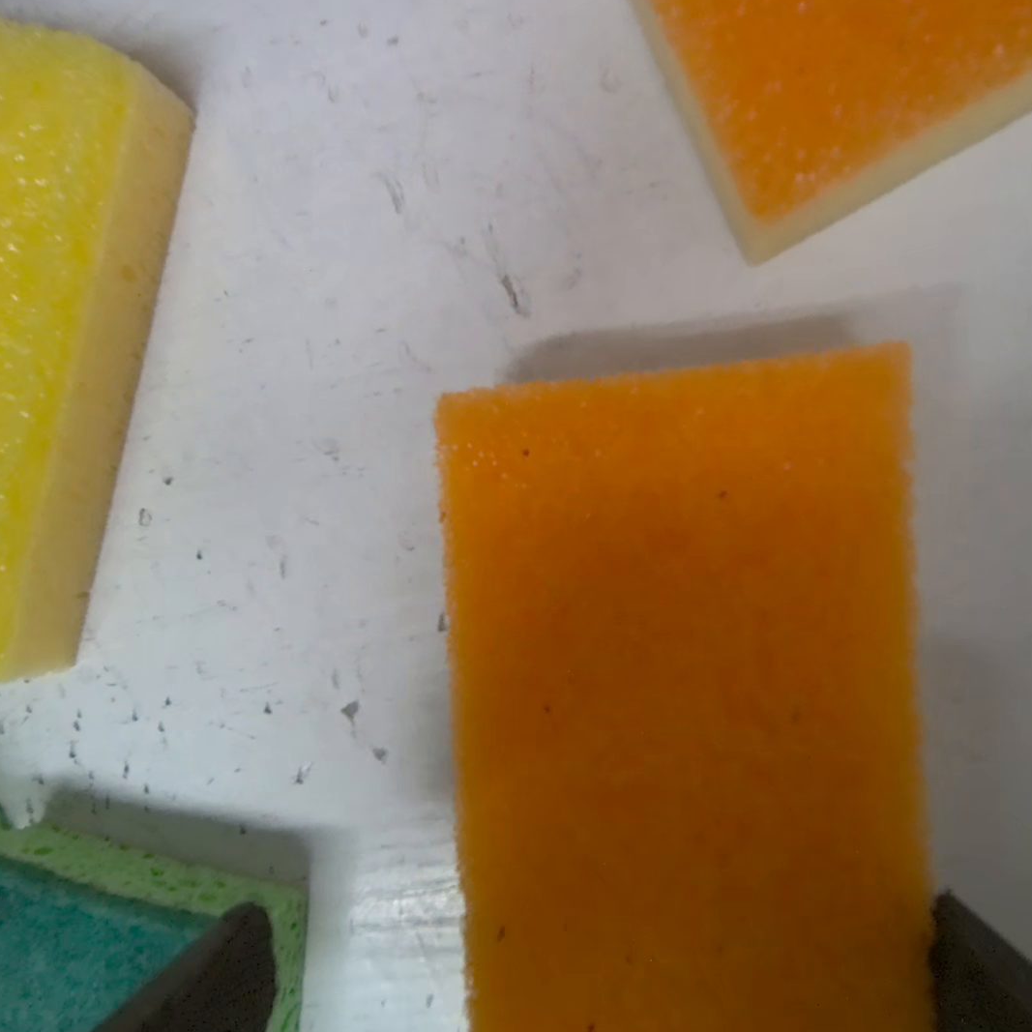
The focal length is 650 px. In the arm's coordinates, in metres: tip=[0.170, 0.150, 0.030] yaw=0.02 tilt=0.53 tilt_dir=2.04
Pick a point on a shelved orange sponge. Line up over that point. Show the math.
Shelved orange sponge: at (691, 836)
Spot straight below the gripper: (588, 930)
Offset right in the picture ≈ 0.014 m
Offset up in the picture ≈ 0.014 m
Picture right, in the arm's axes = (cos(yaw), sin(yaw)) = (cos(0.02), sin(0.02)) = (1.000, 0.020)
Picture up, in the arm's axes = (-sin(yaw), cos(yaw)) = (-0.020, 1.000)
Move = offset right × picture right + offset up × picture up = 0.014 × (1.000, 0.020) + 0.014 × (-0.020, 1.000) = (0.014, 0.014) m
Target = tip + move = (0.170, 0.150) + (0.014, 0.014) = (0.184, 0.164) m
Distance to move = √(0.014² + 0.014²) = 0.01980 m
Already lined up (within 0.02 m)? 0.01980 < 0.02, so yes
